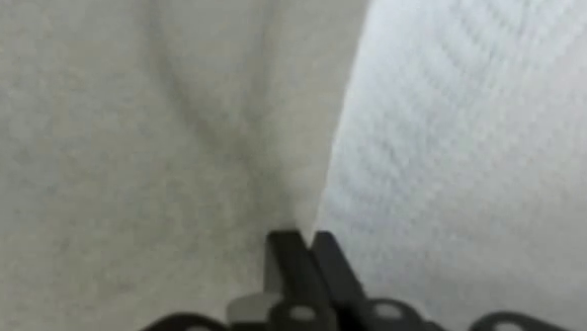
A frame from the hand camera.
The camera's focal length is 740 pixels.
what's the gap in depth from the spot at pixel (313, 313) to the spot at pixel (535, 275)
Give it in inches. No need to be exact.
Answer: 3
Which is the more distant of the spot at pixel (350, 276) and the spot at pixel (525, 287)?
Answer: spot at pixel (525, 287)
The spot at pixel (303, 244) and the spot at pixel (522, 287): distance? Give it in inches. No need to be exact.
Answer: 3
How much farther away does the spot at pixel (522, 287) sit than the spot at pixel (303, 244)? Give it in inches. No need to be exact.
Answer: 2
